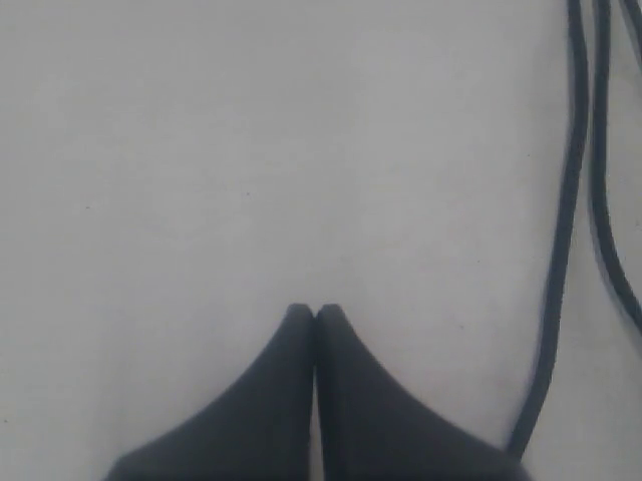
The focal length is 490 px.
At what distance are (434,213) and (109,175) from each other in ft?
0.55

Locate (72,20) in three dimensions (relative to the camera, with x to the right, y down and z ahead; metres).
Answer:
(-0.144, -0.116, 0.292)

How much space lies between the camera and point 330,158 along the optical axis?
26.6 centimetres

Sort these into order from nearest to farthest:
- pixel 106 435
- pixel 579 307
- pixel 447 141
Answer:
pixel 106 435
pixel 579 307
pixel 447 141

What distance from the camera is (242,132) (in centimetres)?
26.9

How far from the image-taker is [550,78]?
297 millimetres

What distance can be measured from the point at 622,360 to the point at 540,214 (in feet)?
0.26

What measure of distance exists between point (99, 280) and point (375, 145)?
0.509 ft

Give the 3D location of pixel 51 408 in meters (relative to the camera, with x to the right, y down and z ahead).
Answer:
(-0.113, 0.081, 0.211)

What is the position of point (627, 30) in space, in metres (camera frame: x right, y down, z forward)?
(0.194, -0.118, 0.314)

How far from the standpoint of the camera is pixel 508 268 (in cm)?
24.8

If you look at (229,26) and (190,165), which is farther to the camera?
(229,26)

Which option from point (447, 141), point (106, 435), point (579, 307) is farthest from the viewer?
point (447, 141)

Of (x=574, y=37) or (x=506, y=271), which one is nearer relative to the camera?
(x=506, y=271)

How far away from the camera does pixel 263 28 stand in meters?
0.30

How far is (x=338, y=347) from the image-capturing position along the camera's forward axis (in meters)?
0.09

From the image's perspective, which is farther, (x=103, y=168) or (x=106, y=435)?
(x=103, y=168)

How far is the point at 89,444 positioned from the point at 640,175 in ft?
0.99

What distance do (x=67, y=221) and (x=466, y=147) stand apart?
0.21m

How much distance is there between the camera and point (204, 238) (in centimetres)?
24.4

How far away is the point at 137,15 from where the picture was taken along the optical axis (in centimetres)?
29.6

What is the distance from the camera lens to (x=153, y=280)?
0.23 metres

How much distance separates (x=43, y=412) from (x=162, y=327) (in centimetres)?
5.7
